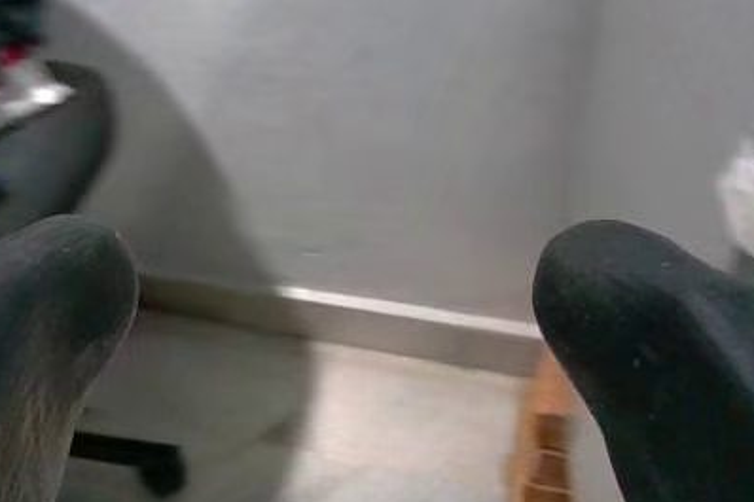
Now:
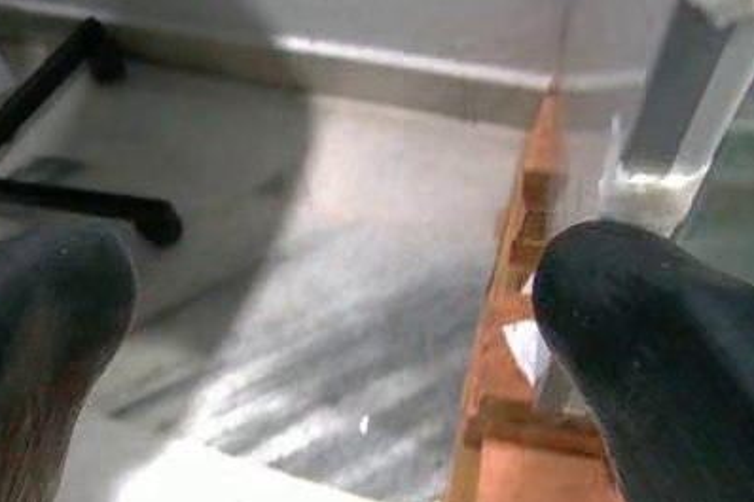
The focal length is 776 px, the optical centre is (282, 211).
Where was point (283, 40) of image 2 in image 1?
[287, 289]
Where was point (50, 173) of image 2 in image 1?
hidden
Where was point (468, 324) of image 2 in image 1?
out of view
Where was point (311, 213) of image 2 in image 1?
[317, 460]
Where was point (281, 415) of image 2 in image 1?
out of view
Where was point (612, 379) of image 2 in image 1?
on the gripper
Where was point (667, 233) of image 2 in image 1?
hidden
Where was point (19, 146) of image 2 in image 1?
hidden
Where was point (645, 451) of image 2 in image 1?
on the gripper
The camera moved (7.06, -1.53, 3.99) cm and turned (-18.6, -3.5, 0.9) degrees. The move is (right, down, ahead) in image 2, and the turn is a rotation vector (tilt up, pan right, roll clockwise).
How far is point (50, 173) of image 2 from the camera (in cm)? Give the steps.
Match in image 1: hidden, so can't triangulate
Depth ≈ 103.6 cm
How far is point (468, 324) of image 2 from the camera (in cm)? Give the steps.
Match in image 1: out of view, so can't triangulate
Depth ≈ 84.9 cm
